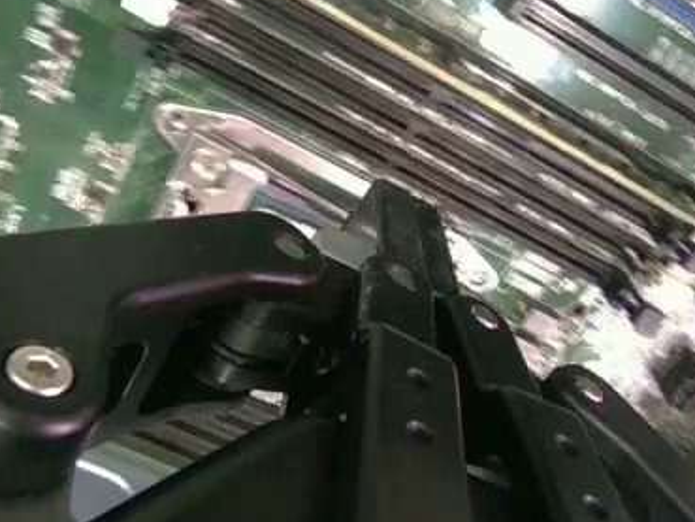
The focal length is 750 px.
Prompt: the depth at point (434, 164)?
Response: 19.8 cm.

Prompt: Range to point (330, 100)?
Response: 19.0 cm.

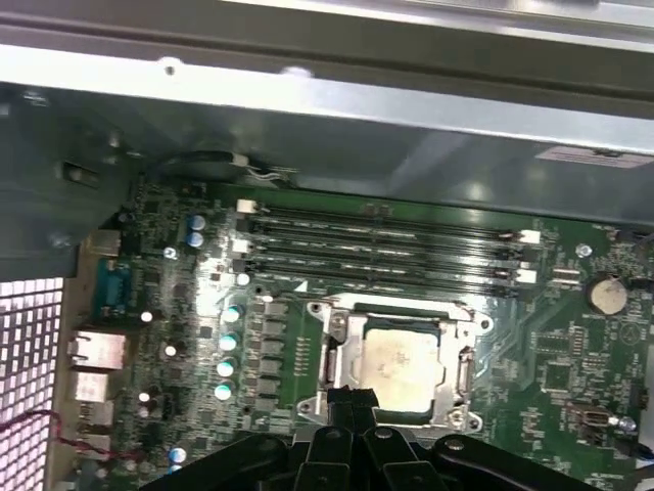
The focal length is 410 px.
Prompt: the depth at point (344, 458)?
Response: 10.0 cm.

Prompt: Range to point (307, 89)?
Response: 7.4 cm.

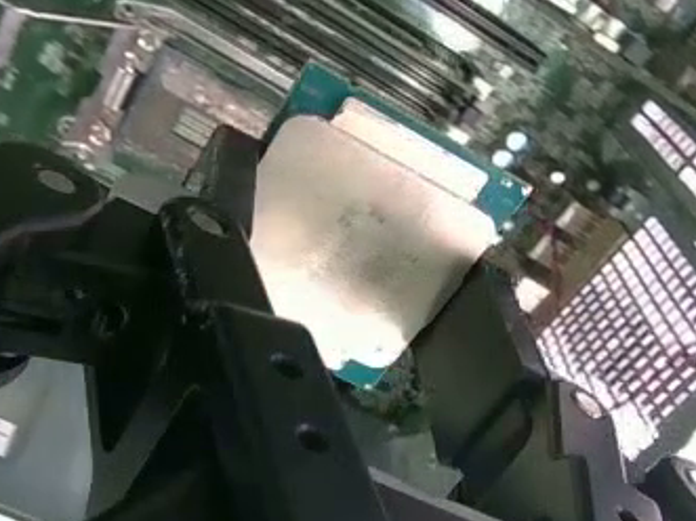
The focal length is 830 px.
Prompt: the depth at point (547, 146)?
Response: 35.8 cm.

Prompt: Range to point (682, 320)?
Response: 29.0 cm.

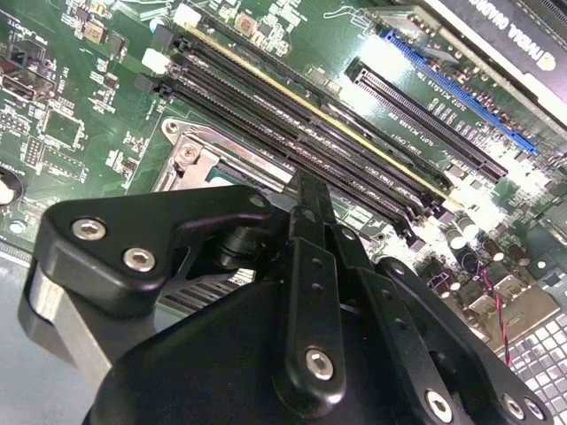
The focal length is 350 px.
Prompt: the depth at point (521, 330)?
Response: 19.1 cm.

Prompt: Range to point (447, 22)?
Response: 8.4 cm.

